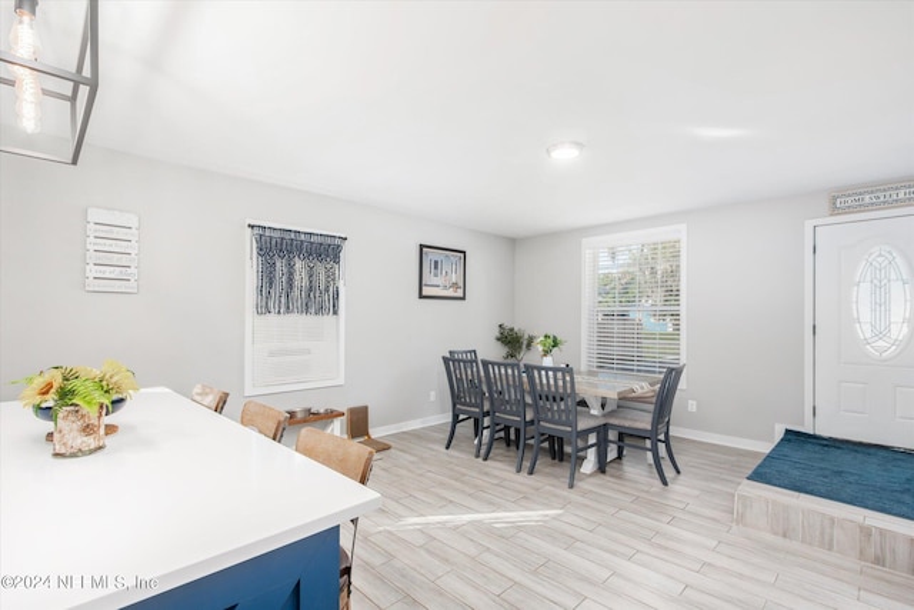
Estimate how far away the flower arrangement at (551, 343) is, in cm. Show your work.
Edges: (538, 349), (559, 337)
True span ~ 23.4 cm
Span in pixels = sqrt((559 - 538)**2 + (349 - 337)**2) = 24 px
Focal length ~ 450 px
Distance from the camera = focal length * true span / span in pixels = 450 * 23.4 / 24 = 438.8 cm
